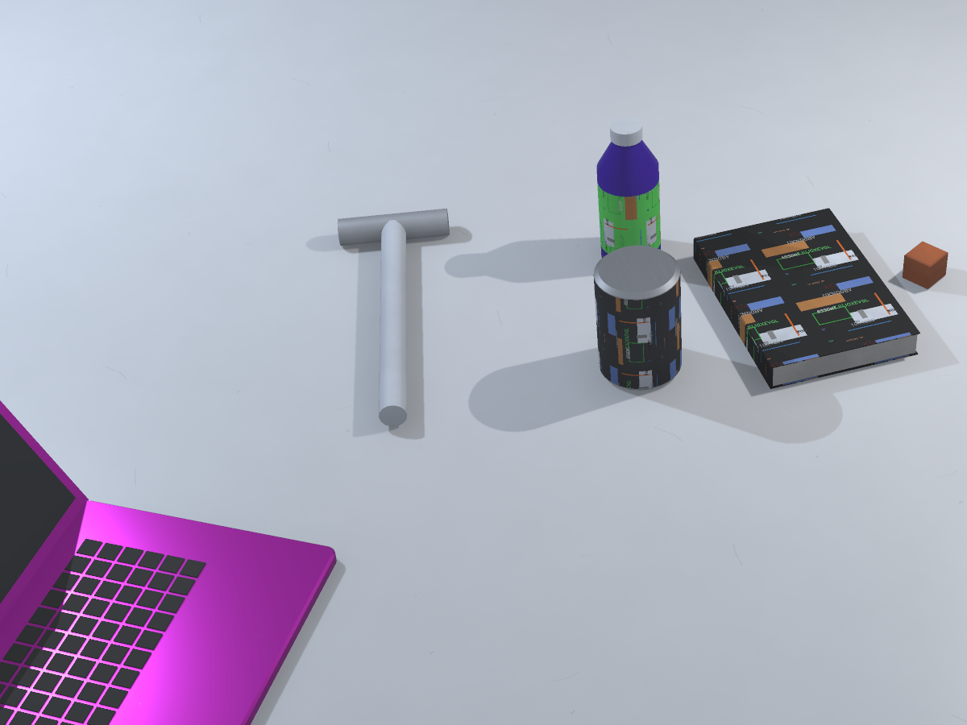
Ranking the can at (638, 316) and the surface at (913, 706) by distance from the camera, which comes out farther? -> The can at (638, 316)
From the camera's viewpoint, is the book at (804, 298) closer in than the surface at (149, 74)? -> Yep
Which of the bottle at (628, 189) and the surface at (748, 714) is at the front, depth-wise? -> The surface at (748, 714)
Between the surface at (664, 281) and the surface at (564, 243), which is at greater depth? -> The surface at (564, 243)
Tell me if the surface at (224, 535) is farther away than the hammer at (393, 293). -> Nope
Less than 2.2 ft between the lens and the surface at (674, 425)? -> Nope
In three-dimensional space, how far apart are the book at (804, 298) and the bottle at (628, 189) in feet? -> 0.6 ft
